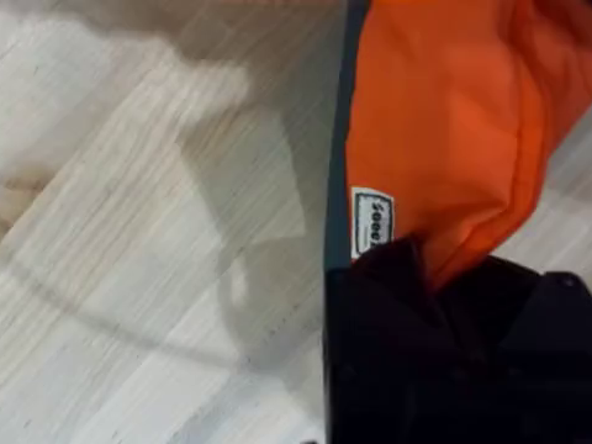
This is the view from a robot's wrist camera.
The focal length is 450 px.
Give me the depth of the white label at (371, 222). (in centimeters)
~19.0 cm.
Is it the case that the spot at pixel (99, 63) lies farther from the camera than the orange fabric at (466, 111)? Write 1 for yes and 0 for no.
1
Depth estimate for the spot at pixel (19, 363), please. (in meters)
~0.235 m.
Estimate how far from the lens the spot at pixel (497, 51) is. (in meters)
~0.137 m.
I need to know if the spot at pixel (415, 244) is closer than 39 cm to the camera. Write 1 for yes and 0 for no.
1
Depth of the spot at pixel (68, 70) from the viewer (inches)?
~8.0 in.
